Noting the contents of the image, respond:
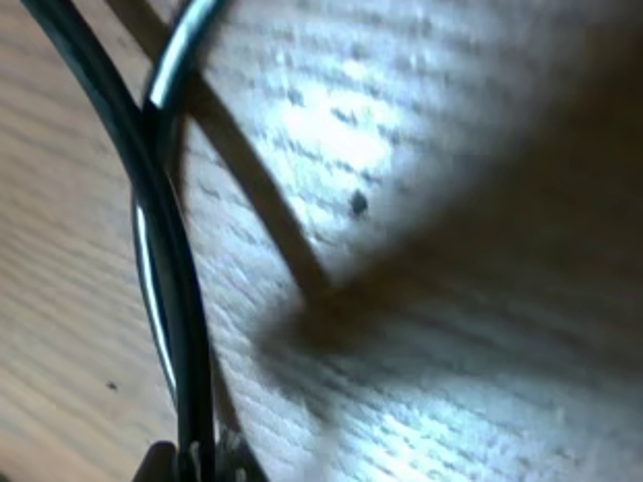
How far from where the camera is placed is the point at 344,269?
0.09 metres

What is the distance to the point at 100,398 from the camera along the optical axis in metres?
0.12

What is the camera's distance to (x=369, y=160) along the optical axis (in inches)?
2.98

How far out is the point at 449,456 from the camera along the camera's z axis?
0.09m

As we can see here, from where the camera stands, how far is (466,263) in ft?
0.26

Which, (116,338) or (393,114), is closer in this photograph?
(393,114)

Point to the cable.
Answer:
[151,183]

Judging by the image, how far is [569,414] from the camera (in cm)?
8.3

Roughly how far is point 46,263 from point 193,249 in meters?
0.03

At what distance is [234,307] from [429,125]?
0.04 meters

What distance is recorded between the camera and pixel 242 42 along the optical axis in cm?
7.4

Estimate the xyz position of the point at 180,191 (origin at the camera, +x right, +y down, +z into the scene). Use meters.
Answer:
(-0.019, -0.007, 0.088)

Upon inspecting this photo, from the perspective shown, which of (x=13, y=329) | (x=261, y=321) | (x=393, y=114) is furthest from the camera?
(x=13, y=329)

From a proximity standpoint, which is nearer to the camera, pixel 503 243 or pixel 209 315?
pixel 503 243

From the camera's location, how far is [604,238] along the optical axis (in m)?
0.07

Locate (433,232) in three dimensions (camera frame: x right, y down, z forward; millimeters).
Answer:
(12, -1, 77)
